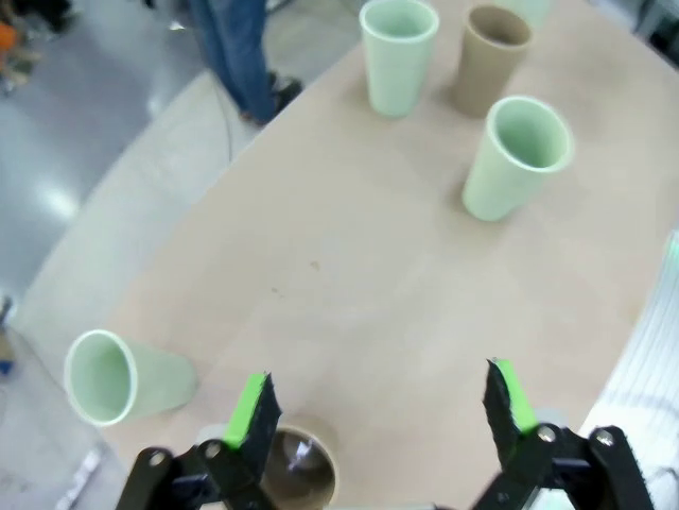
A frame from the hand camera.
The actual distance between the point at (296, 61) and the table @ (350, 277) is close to 155.6 centimetres.
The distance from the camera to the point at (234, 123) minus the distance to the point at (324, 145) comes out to 106.7 centimetres.
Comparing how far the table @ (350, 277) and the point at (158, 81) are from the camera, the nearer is the table @ (350, 277).
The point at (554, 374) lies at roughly 41.9 centimetres from the camera.
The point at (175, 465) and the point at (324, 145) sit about 48.1 centimetres from each other.
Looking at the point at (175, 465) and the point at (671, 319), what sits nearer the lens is the point at (175, 465).
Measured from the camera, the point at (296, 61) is 165.7 centimetres away.
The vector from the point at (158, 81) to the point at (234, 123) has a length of 60.5 centimetres.
